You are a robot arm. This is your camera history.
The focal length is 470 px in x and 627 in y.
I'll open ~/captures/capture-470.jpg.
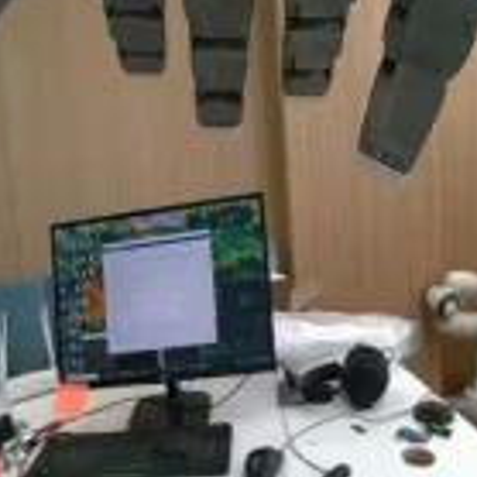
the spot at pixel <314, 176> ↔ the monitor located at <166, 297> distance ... 171 cm
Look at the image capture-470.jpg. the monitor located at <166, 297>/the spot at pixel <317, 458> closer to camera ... the spot at pixel <317, 458>
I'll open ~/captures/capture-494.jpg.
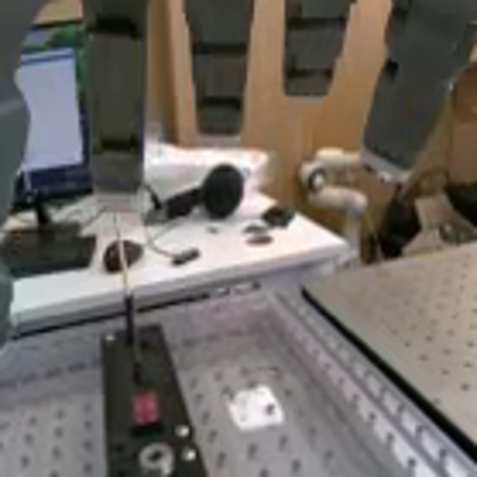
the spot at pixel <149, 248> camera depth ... 104 cm
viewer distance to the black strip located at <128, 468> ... 33 cm
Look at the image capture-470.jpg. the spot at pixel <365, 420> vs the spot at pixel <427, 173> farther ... the spot at pixel <427, 173>
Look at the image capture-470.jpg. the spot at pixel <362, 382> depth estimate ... 110 cm
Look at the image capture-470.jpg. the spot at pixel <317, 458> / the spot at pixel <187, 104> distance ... 213 cm
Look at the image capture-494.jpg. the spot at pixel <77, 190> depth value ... 114 cm
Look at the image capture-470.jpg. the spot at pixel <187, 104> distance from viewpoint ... 281 cm
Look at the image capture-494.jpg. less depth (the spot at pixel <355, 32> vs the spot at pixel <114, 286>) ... the spot at pixel <114, 286>
